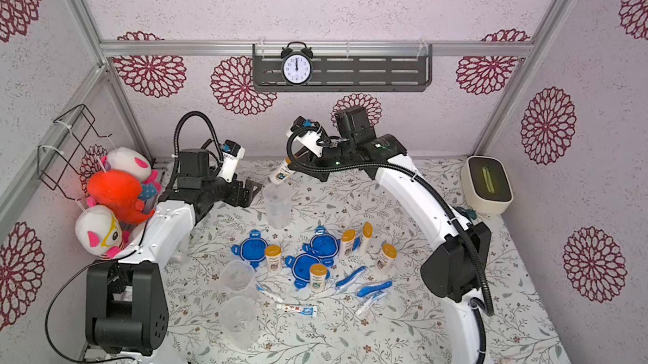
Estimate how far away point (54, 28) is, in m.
0.793
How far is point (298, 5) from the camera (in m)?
0.875
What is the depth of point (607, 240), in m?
0.761
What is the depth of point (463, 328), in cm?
61.3
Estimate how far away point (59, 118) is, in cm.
80.4
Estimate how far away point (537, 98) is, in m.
0.978
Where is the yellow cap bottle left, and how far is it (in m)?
(273, 252), 0.869 m
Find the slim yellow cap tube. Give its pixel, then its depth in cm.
(367, 226), 91.9 cm
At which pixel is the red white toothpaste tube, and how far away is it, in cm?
(305, 311), 87.6 cm
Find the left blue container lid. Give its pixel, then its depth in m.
(251, 249), 1.007 m
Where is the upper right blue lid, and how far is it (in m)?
(324, 246), 1.016 m
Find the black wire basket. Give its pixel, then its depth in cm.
(57, 165), 76.9 cm
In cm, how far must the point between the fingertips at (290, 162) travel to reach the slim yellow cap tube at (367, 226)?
27.1
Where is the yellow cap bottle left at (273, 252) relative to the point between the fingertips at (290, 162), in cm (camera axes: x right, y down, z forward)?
-4.4, 22.4, 2.2
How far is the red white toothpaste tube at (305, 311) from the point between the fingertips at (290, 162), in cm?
37.8
